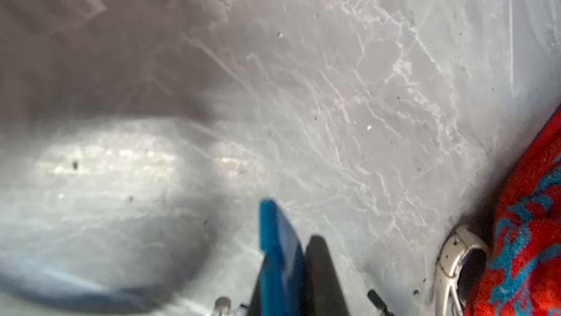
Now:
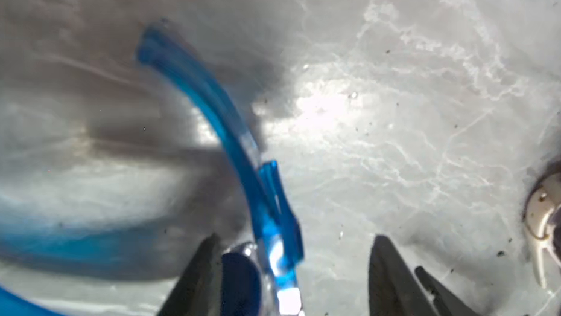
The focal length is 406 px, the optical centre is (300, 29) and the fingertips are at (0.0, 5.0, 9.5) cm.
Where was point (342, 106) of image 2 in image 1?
[359, 134]
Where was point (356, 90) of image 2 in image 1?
[371, 124]
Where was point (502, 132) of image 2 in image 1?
[443, 181]
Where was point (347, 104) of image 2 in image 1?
[362, 134]
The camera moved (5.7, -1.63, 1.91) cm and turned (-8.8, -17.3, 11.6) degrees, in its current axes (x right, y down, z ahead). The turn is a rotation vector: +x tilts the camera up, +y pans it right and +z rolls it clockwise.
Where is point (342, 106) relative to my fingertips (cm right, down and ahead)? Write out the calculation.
In image 1: (359, 134)
Lens distortion: small
With the camera's turn undone = (359, 134) rotated by (8.8, 17.3, -11.6) degrees = (506, 49)
Parallax in x = 506 − 342 = 164 px
Pixels from centre = 506 − 300 = 206 px
Depth = (focal length × move right − pixels from centre × move ahead) / parallax = (406 × 5.7 − 206 × 1.91) / 164 = (2314.2 − 393.46) / 164 = 1920.74 / 164 = 11.7 cm
Right of the camera = (x − centre x) × depth / focal length = (342 − 300) × 11.7 / 406 = 1.2 cm
Down from the camera = (y − centre y) × depth / focal length = (106 − 29) × 11.7 / 406 = 2.2 cm
Offset = (right, down, depth) − fingertips = (1.2, 2.2, 11.7) − (0.0, 5.0, 9.5) = (1.2, -2.8, 2.2) cm
Between the fingers? no
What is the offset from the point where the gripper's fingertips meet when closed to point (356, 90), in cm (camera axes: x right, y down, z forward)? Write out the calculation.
In image 1: (371, 124)
Lens distortion: small
With the camera's turn undone = (371, 124) rotated by (8.8, 17.3, -11.6) degrees = (519, 36)
Parallax in x = 519 − 356 = 163 px
Pixels from centre = 519 − 300 = 219 px
Depth = (focal length × move right − pixels from centre × move ahead) / parallax = (406 × 5.7 − 219 × 1.91) / 163 = (2314.2 − 418.29) / 163 = 1895.91 / 163 = 11.6 cm
Right of the camera = (x − centre x) × depth / focal length = (356 − 300) × 11.6 / 406 = 1.6 cm
Down from the camera = (y − centre y) × depth / focal length = (90 − 29) × 11.6 / 406 = 1.7 cm
Offset = (right, down, depth) − fingertips = (1.6, 1.7, 11.6) − (0.0, 5.0, 9.5) = (1.6, -3.3, 2.1) cm
Between the fingers? no
